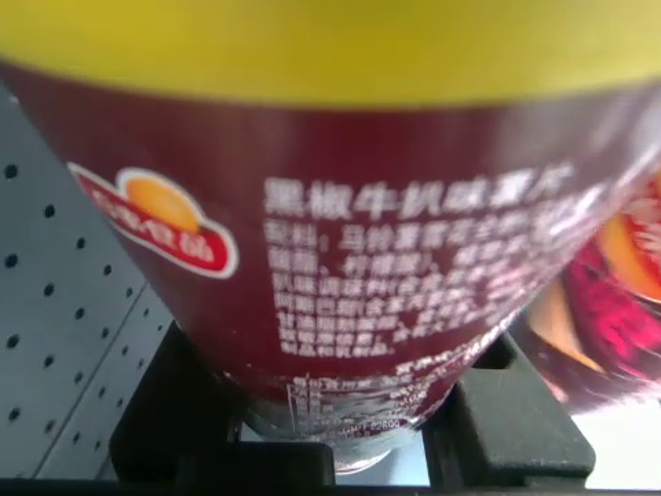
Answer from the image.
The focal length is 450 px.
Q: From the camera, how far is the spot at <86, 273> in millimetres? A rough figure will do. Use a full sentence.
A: The spot at <86, 273> is at a depth of 198 mm.
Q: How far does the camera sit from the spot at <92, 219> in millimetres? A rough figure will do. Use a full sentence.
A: Looking through the camera, the spot at <92, 219> is about 195 mm away.
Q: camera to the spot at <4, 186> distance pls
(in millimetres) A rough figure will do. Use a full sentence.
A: In this image, the depth of the spot at <4, 186> is roughly 148 mm.
